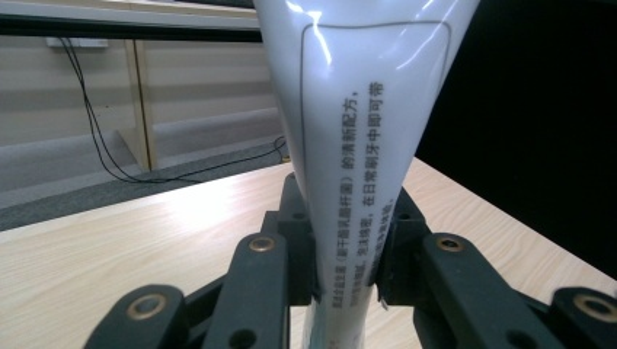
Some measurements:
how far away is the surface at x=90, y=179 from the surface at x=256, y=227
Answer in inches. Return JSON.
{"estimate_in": 49.0}
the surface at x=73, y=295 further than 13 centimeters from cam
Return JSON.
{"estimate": true}
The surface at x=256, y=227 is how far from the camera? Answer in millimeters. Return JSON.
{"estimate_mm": 420}
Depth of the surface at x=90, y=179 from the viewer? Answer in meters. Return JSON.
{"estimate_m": 1.326}
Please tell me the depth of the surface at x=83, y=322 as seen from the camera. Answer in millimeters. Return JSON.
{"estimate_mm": 283}
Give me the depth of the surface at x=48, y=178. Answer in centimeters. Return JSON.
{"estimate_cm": 122.2}
